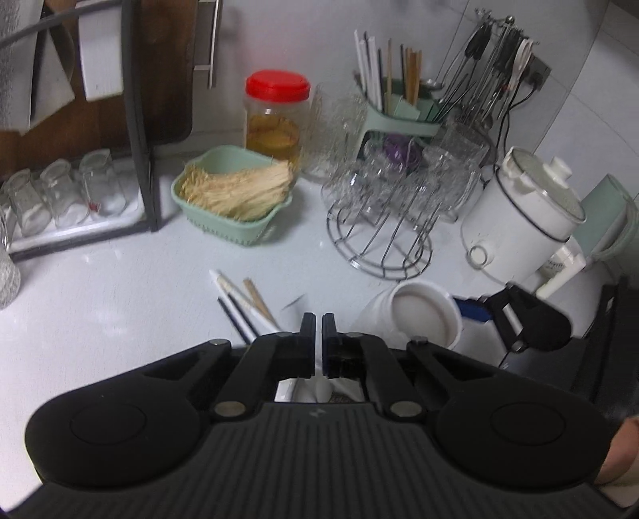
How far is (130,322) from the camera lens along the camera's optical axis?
275 millimetres

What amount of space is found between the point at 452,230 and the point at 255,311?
1.229 ft

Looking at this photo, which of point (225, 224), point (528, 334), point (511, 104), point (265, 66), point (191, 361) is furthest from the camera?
point (511, 104)

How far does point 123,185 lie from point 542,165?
655 millimetres

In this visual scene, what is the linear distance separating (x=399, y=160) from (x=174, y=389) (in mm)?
362

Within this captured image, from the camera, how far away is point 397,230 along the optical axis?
0.418 meters

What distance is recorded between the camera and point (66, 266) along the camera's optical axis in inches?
11.31

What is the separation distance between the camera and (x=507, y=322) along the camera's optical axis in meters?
0.188

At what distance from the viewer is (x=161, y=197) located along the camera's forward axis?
1.310ft

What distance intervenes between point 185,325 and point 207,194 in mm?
162

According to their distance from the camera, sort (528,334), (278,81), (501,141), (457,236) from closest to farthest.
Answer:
(528,334) < (278,81) < (457,236) < (501,141)

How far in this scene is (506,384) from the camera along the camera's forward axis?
60 millimetres

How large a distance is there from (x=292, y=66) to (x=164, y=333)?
0.424 m

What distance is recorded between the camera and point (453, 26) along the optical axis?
41.0cm

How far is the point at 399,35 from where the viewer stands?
41.2 centimetres

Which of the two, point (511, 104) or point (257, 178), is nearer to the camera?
point (257, 178)

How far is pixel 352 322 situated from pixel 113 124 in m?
0.394

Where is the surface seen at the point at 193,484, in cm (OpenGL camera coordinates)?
(-2.1, -3.9, -3.5)

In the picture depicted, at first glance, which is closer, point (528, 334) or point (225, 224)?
point (528, 334)

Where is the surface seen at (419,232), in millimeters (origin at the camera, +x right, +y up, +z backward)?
(163, 32, -470)

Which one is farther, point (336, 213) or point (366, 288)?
point (336, 213)

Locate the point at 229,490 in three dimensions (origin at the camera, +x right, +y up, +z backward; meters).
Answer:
(-0.015, -0.039, -0.035)

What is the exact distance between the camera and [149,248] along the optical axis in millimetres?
340
